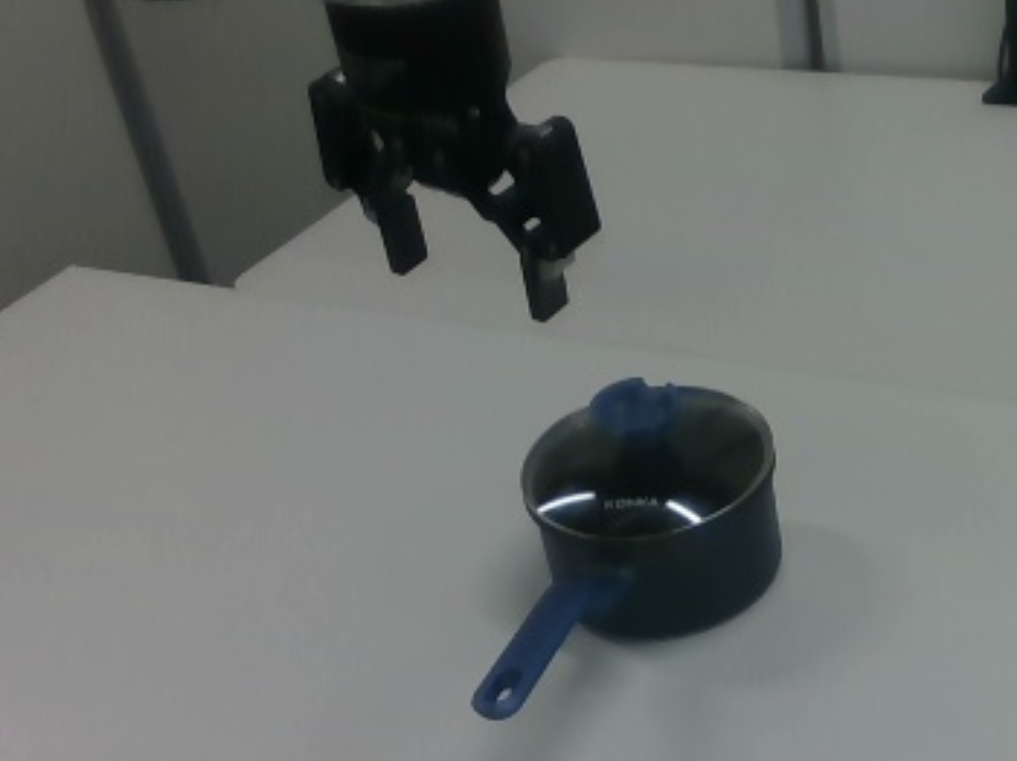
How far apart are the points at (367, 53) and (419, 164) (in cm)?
7.6
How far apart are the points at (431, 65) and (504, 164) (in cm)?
7.0
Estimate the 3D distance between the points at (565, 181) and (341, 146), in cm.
13.1
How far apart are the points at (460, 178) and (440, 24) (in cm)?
7.9
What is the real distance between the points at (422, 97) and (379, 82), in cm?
2.0
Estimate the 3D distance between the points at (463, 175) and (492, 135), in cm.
2.6
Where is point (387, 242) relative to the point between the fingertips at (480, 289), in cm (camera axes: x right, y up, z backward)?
-4.7, 2.3, -0.1
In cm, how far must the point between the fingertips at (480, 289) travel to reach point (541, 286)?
5.3
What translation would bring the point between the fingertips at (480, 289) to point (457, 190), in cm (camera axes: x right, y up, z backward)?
-0.2, 4.1, 5.4
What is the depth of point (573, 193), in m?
0.80
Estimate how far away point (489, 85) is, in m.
0.78
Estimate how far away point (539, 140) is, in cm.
78.1
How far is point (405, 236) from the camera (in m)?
0.89
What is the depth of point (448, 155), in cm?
80.2
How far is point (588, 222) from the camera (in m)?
0.81
